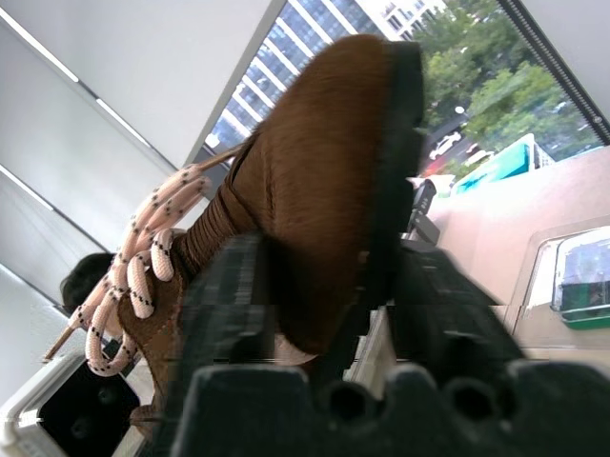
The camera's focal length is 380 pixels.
> Point <350, 40> from point <417, 129>, distance, in centimetres? Number only.
2.8
> Does point <350, 40> lie farther from the camera than point <568, 331>? Return a boolean.
False
> Please report the distance between the lens and point <567, 210>. Use centimetres. Number only.
49.1
> Tell me whether point <256, 243> is closer to the camera than point <111, 390>. Return a boolean.
True
> From where this photo was taken, how far away is point <236, 303>, in centimetres? Number only.
7.8
> Is the separation between point <417, 129> and the camera under 4 centimetres? Return a boolean.
False
> Give an estimate of the distance between point <568, 331> and point <567, 210>. Use centimetres. Number only.
19.9
